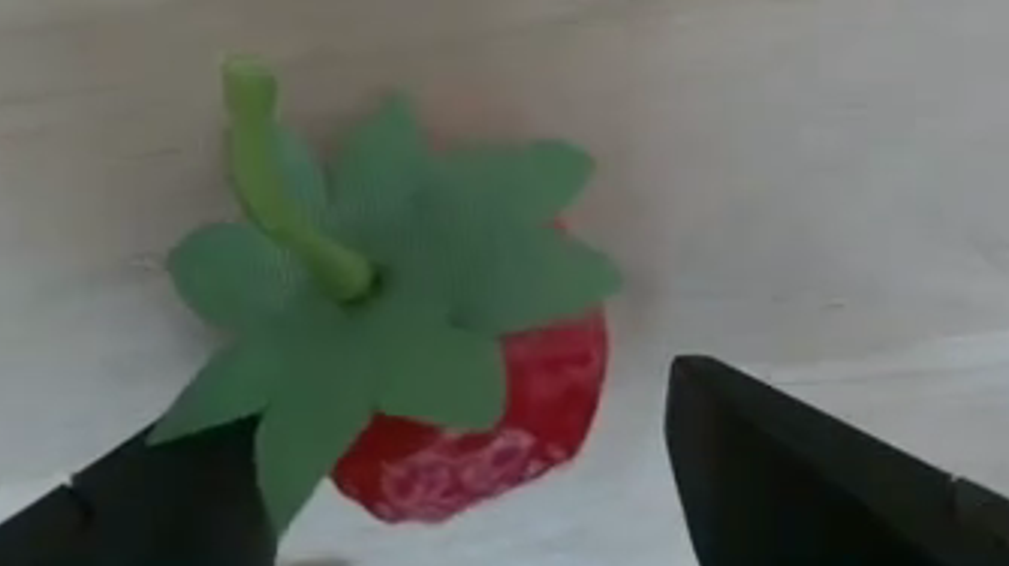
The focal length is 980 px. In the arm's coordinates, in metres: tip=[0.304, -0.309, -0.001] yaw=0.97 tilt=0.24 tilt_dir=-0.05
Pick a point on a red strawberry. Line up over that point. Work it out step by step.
Red strawberry: pixel (474, 410)
Spot straight below the gripper: (483, 409)
Gap right in the picture: about -0.006 m
Gap up in the picture: about 0.020 m
Picture right, in the arm's axes = (cos(yaw), sin(yaw)) = (cos(0.97), sin(0.97)) = (0.565, 0.825)
Picture up, in the arm's axes = (-sin(yaw), cos(yaw)) = (-0.825, 0.565)
Move = gap right * picture right + gap up * picture up = -0.006 * (0.565, 0.825) + 0.020 * (-0.825, 0.565) = (-0.020, 0.006) m
Goal = tip + move = (0.304, -0.309) + (-0.020, 0.006) = (0.284, -0.303) m
Distance to move = sqrt((-0.020)^2 + 0.006^2) = 0.021 m
Lined up to begin with (within 0.02 m)? 0.021 >= 0.02, so no
